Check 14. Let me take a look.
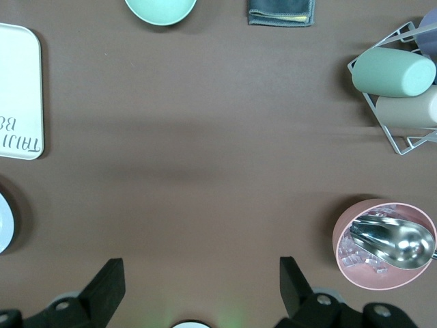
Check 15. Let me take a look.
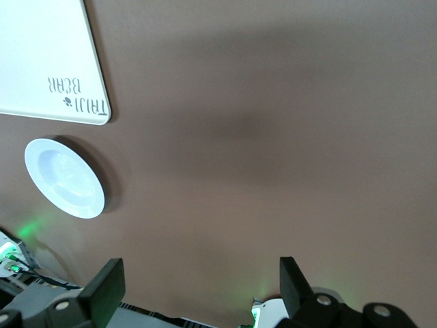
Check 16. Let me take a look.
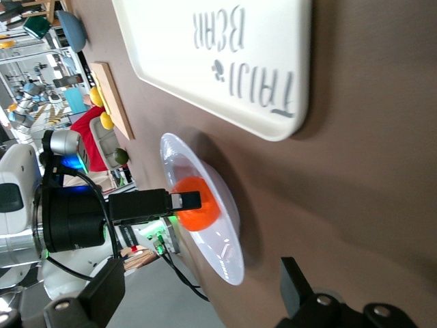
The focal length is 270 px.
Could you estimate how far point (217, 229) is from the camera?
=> Approx. 38.6 cm.
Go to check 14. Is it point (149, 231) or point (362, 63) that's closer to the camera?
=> Point (362, 63).
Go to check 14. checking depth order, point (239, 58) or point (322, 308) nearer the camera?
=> Point (322, 308).
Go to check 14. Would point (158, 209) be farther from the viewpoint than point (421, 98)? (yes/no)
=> Yes.
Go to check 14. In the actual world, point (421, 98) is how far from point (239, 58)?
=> Approx. 31.5 cm.
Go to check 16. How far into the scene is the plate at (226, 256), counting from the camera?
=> Approx. 35.8 cm.
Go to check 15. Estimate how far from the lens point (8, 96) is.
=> Approx. 56.8 cm.
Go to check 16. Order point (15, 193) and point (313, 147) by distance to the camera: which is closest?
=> Point (313, 147).
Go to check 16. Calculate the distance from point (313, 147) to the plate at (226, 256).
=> Approx. 23.6 cm.
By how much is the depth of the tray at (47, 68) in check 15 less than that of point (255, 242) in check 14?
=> 12.9 cm.
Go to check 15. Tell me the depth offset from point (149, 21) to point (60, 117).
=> Approx. 15.7 cm.
